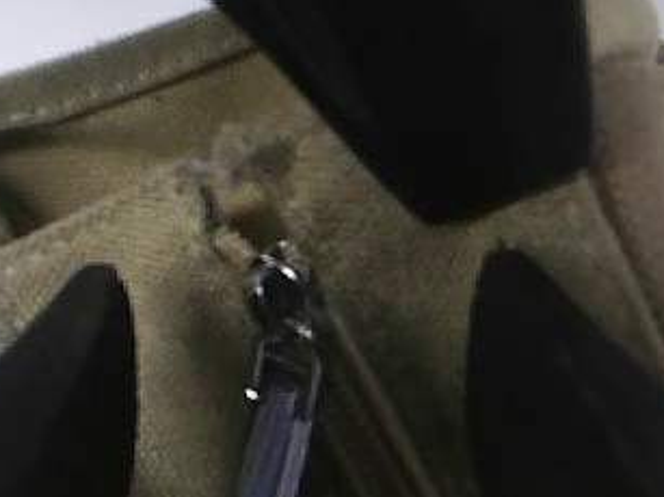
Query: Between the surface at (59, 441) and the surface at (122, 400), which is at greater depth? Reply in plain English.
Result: Looks like the surface at (122, 400).
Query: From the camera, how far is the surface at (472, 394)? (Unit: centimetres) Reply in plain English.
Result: 12 cm, roughly.
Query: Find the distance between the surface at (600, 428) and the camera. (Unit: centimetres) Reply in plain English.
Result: About 9 cm from the camera.
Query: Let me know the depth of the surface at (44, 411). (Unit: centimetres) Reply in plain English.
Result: It's roughly 9 cm from the lens.
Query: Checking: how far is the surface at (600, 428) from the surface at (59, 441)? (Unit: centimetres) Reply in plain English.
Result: roughly 4 cm
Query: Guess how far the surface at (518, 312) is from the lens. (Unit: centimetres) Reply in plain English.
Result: It's roughly 10 cm from the lens.
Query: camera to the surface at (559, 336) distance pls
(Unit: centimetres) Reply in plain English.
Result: That's 10 cm.
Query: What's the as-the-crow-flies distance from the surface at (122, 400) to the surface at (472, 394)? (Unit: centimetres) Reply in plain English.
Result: Best guess: 4 cm.
